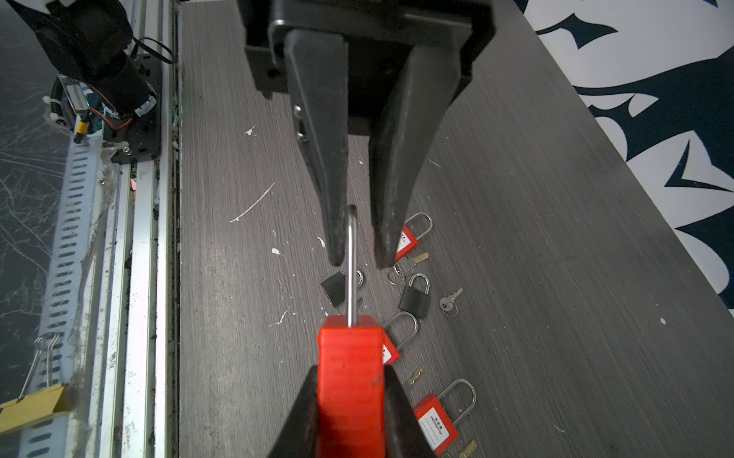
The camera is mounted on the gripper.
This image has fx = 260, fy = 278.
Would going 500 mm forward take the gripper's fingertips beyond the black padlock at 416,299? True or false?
True
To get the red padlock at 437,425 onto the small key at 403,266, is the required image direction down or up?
Up
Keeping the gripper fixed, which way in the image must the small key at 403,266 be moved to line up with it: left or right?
Left
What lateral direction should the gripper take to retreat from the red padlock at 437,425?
Left
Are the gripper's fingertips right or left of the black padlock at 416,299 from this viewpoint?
Left
